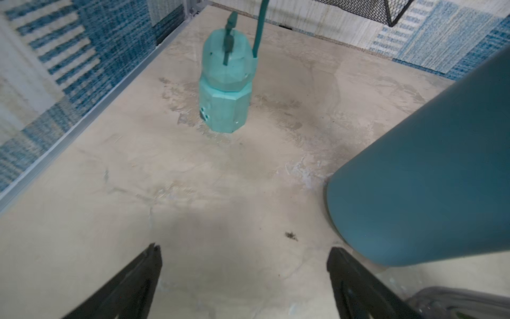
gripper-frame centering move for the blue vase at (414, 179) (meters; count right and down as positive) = [+0.105, -0.025]
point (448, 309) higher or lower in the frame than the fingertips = lower
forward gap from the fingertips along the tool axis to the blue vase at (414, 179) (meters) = 0.031
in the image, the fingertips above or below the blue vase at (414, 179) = below
